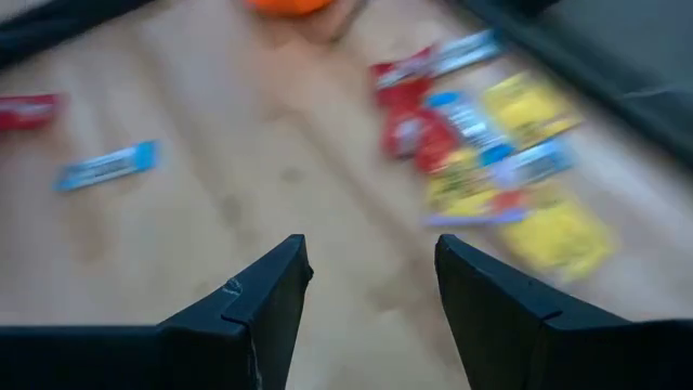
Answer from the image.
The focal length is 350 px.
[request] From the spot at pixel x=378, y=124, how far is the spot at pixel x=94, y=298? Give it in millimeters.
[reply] 305
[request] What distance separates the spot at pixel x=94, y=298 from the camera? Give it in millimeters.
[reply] 303
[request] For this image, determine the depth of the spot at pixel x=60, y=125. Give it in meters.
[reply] 0.399
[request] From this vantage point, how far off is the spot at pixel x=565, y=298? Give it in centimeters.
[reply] 6.8
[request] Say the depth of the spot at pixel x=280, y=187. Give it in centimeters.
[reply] 33.7
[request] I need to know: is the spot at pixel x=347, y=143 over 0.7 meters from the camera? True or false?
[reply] False.
